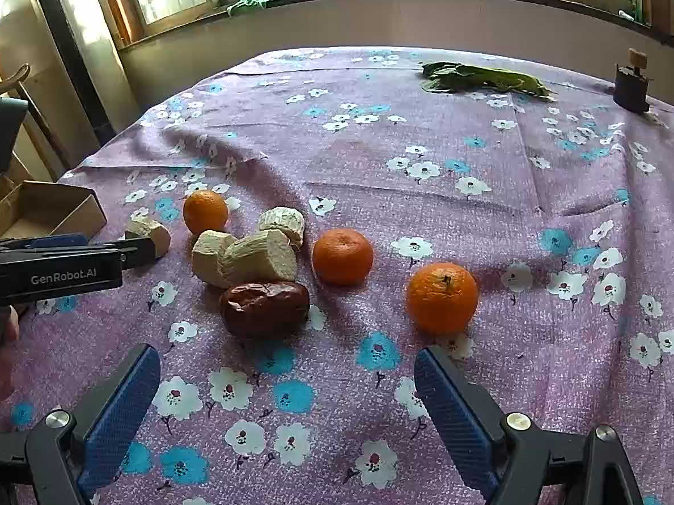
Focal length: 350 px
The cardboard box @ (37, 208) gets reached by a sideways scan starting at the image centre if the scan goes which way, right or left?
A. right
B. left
B

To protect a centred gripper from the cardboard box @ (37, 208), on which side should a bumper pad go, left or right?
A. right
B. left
B

